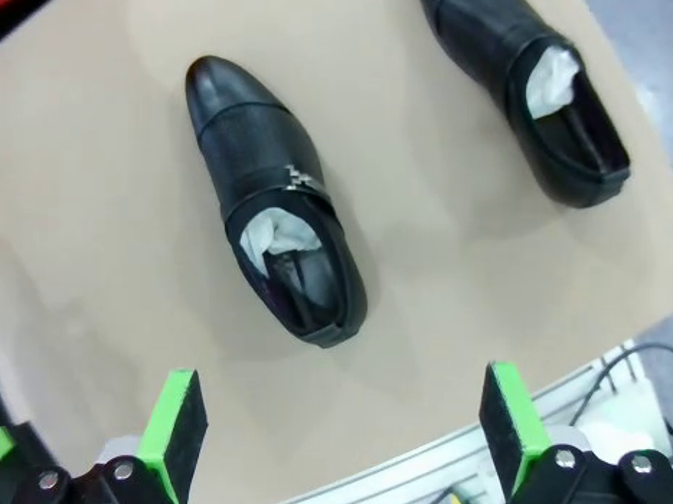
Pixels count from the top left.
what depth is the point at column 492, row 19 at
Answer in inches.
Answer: 14.5
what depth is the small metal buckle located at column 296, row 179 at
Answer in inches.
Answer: 15.2
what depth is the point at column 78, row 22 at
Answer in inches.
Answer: 18.9
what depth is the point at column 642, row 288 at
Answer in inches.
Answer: 17.0
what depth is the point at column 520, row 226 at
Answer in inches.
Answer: 17.4
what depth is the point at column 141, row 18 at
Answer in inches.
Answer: 18.5
